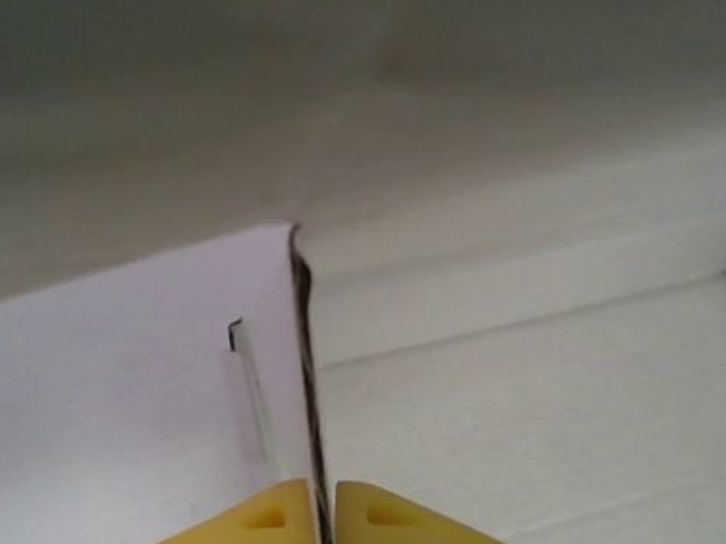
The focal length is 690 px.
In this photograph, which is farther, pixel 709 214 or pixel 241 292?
pixel 709 214

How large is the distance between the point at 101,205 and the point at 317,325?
0.211 ft

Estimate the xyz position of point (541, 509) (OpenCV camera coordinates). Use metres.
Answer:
(0.048, 0.063, 0.188)

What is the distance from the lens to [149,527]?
0.167m

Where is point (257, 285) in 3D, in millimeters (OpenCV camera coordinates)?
(-28, 3, 182)

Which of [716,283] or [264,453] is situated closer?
[264,453]

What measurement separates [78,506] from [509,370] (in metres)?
0.116

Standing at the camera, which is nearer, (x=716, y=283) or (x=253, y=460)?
(x=253, y=460)

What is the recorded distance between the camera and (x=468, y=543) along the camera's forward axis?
0.243ft

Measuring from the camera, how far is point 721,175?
21.6 cm

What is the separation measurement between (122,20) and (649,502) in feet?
0.637

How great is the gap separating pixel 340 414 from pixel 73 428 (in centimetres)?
6.7

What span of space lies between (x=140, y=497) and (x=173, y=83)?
108 mm

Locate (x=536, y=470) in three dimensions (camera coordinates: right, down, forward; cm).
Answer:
(4.6, 5.3, 18.9)

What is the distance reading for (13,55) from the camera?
0.573 ft

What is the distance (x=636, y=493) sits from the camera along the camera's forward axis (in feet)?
0.636

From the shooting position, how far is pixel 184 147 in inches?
7.24

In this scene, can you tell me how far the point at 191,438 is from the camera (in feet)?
0.566

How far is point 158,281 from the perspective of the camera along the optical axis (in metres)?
0.177

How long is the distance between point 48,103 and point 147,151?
1.12 inches

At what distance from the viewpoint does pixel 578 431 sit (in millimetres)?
193
